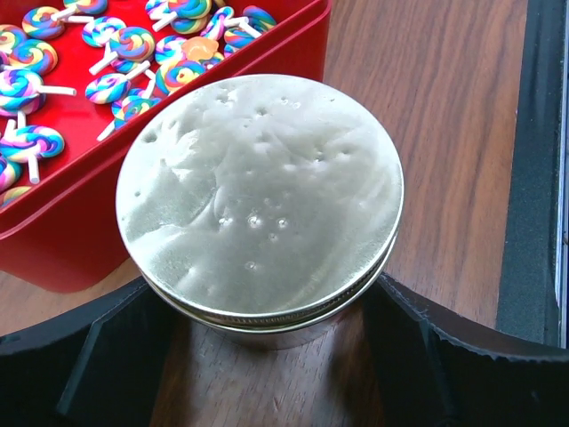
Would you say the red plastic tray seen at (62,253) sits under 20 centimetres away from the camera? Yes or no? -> Yes
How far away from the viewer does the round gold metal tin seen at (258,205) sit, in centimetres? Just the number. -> 9.2
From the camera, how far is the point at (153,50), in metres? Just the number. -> 0.197
